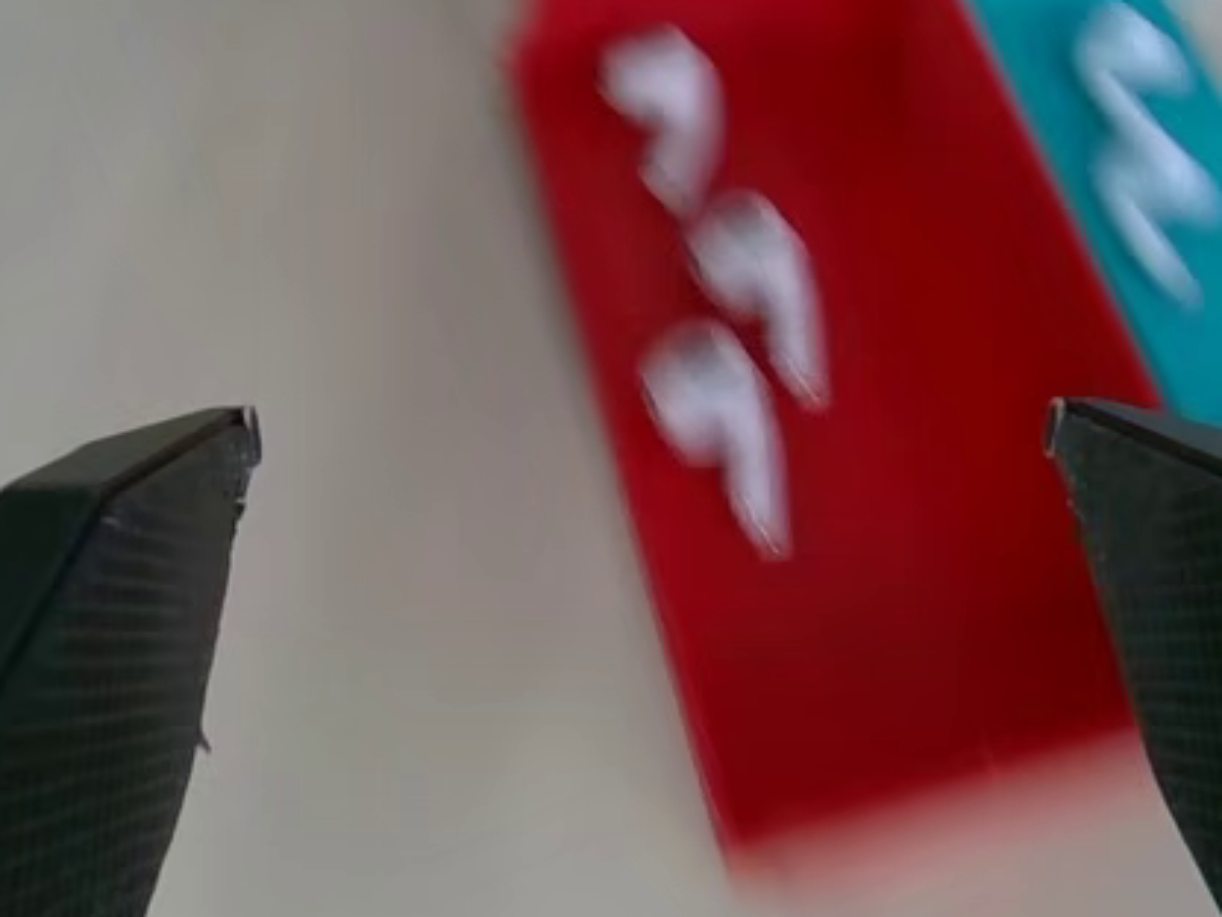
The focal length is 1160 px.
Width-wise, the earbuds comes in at 0.7 inches.
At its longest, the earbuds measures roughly 1.8 inches.
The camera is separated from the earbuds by 8.7 inches.
